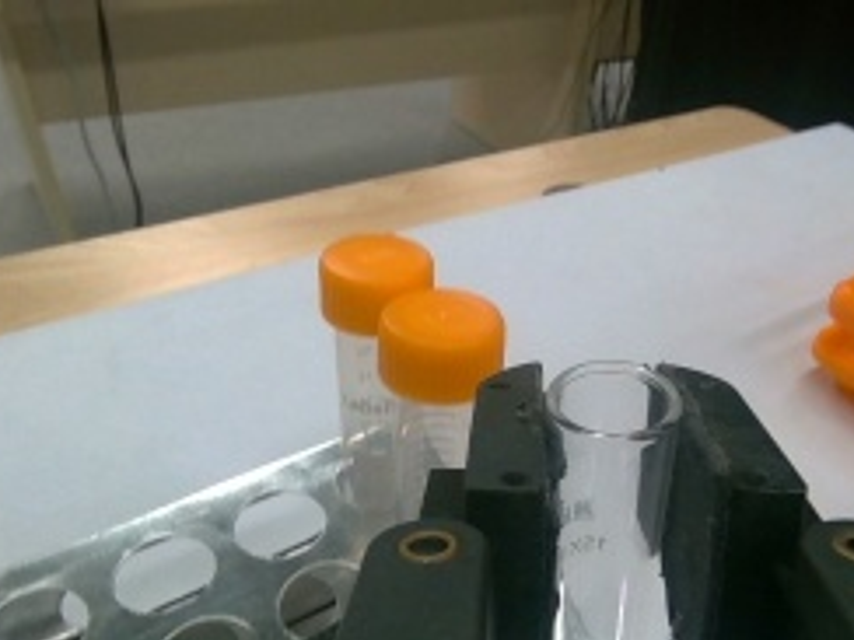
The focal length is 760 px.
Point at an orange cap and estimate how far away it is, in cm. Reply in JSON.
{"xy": [376, 264], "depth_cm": 13.6}
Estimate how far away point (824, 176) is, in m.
0.509
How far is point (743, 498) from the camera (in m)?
0.079
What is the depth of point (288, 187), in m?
1.845
